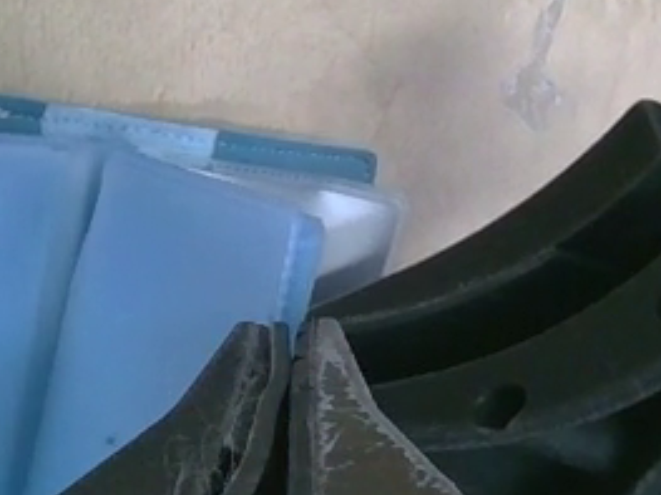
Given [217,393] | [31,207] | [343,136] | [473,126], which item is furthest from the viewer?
[473,126]

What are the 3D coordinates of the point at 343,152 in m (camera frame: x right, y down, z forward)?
(0.003, -0.023, 0.259)

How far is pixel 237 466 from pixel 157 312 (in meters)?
0.10

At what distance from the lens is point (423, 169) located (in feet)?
0.96

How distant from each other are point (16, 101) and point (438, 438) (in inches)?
3.60

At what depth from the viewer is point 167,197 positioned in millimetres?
193

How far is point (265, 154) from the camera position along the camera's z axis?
0.778 feet

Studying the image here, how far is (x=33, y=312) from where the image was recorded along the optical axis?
0.634 feet

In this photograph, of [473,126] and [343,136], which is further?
[473,126]

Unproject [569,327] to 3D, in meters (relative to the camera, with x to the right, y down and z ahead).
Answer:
(0.039, 0.013, 0.179)

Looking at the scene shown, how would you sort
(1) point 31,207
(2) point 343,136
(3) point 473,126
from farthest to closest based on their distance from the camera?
(3) point 473,126
(2) point 343,136
(1) point 31,207

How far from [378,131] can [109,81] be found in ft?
0.29

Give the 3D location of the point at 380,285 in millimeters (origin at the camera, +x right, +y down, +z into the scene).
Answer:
(9, 7, 205)

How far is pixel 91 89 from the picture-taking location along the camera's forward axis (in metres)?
0.20

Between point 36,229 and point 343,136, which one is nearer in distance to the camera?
point 36,229

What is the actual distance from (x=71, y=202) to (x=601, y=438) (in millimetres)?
100

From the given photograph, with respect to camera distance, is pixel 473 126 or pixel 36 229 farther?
pixel 473 126

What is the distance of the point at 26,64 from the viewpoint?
18.8 centimetres

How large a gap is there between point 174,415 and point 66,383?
0.10 meters

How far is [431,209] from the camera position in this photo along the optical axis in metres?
0.30

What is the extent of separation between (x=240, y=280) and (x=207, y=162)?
0.05 meters

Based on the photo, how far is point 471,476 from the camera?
18.7cm

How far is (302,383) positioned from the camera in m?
0.12
